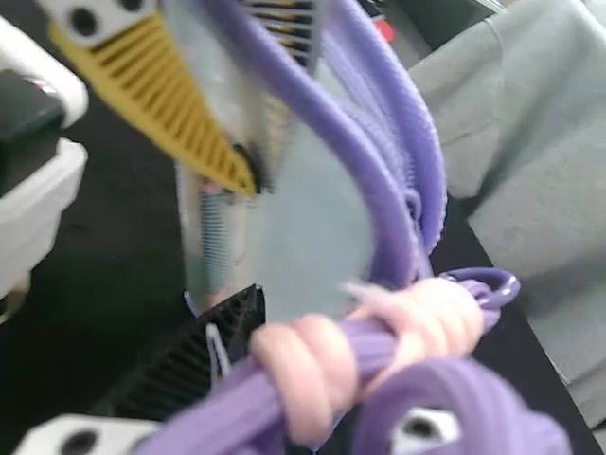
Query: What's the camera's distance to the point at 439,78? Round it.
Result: 0.71 m
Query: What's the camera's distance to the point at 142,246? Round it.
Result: 0.28 m
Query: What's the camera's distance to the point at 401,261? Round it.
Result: 0.13 m
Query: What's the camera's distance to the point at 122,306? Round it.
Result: 0.25 m
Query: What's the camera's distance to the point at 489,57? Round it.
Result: 0.67 m
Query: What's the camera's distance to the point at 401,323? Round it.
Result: 0.09 m
